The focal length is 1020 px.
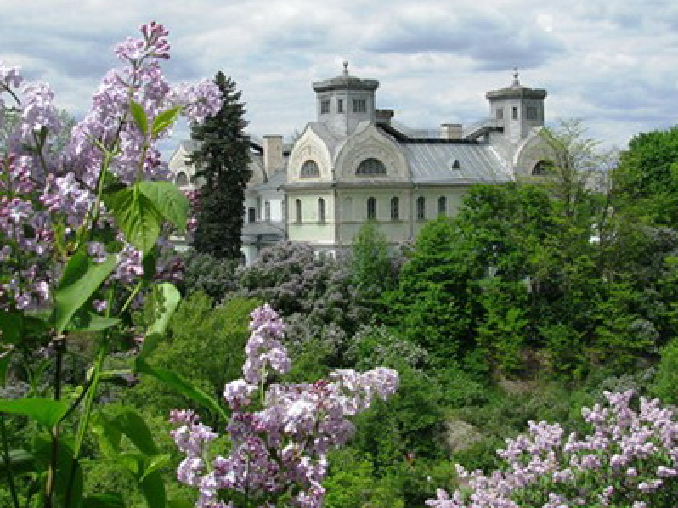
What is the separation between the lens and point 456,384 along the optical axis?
90.9 feet

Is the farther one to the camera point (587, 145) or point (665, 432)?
point (587, 145)

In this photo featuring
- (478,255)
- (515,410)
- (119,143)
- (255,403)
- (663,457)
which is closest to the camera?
(119,143)

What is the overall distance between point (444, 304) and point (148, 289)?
28.0 meters

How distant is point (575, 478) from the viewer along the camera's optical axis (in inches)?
330

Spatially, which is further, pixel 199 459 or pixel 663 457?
pixel 663 457

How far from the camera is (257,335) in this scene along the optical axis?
9.81ft

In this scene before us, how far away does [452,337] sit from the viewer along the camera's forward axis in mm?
30027

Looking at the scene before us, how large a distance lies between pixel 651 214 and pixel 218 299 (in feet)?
51.2

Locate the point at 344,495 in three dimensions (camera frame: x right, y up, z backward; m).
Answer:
(0.08, -3.77, -16.13)

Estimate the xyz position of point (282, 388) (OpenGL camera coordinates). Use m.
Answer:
(-0.16, -0.38, -2.90)

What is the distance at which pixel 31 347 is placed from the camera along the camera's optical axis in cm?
213

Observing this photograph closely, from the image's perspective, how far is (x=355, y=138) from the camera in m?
45.7

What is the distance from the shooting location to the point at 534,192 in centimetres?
3160

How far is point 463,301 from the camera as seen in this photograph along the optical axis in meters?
30.5

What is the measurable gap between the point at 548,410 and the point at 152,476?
23.6 meters

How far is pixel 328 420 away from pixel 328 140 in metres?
43.0

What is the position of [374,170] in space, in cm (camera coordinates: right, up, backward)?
(162, 377, -4611)

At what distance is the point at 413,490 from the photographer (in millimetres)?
20942

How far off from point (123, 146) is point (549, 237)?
2920 cm

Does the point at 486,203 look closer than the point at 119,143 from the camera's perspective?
No

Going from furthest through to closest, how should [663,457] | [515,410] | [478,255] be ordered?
1. [478,255]
2. [515,410]
3. [663,457]

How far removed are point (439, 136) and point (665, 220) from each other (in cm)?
1639
